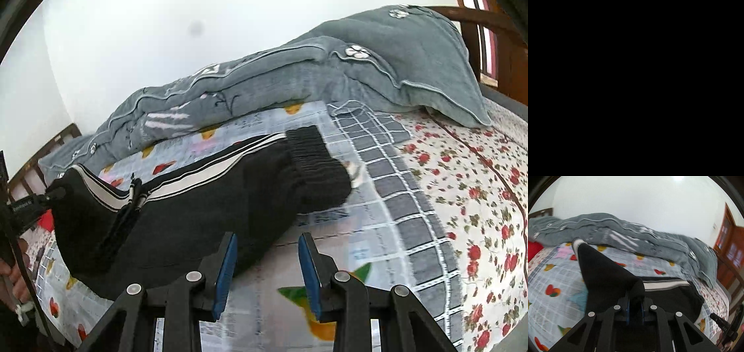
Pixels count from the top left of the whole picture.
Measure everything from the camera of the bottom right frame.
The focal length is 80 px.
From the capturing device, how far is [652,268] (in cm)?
48.3

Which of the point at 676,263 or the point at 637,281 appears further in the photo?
the point at 676,263

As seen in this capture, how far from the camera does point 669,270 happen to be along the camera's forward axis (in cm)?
51.9

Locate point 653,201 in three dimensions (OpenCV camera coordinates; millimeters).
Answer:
(174, -634, 566)

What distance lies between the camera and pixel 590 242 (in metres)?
0.453

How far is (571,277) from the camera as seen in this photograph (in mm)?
260

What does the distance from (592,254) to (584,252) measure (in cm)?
2.3

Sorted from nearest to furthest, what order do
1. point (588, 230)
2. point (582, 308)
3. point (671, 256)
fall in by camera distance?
1. point (582, 308)
2. point (588, 230)
3. point (671, 256)

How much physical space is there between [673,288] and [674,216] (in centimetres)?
75.4

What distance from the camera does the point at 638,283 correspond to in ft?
0.414

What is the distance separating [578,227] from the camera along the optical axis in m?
0.414

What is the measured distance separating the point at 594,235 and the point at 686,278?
2.232ft

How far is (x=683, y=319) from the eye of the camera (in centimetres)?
5.7

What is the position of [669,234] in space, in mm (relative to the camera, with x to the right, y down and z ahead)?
(338, -342, 704)

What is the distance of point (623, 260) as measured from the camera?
0.461m

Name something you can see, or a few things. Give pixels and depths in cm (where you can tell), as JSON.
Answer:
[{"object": "wooden door", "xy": [727, 241]}, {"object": "black pants", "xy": [603, 273]}, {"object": "patterned bedsheet", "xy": [552, 273]}, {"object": "grey quilt", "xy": [622, 230], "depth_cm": 45.8}, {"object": "pale cuff", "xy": [577, 243]}]

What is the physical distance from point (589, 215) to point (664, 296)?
65.0cm

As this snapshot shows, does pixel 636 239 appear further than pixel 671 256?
No
